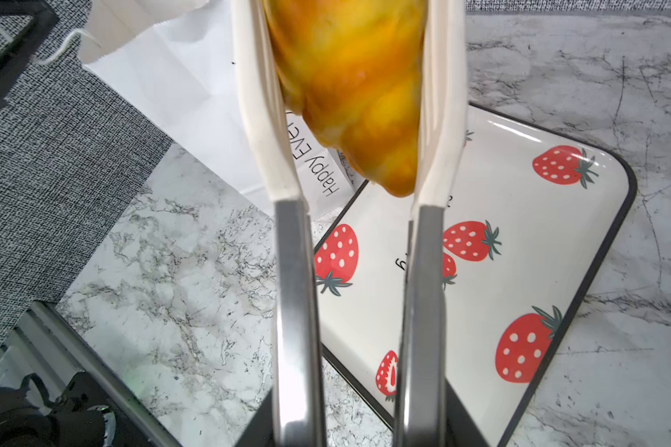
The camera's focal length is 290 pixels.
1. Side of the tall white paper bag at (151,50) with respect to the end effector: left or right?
left
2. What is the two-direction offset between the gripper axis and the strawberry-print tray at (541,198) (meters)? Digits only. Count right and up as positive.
[0.195, -0.051]
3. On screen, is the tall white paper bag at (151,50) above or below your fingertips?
above
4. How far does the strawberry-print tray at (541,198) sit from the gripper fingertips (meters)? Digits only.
0.321
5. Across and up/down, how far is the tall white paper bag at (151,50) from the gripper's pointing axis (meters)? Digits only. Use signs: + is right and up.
[-0.152, 0.090]
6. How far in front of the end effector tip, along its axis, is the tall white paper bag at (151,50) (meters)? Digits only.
0.160
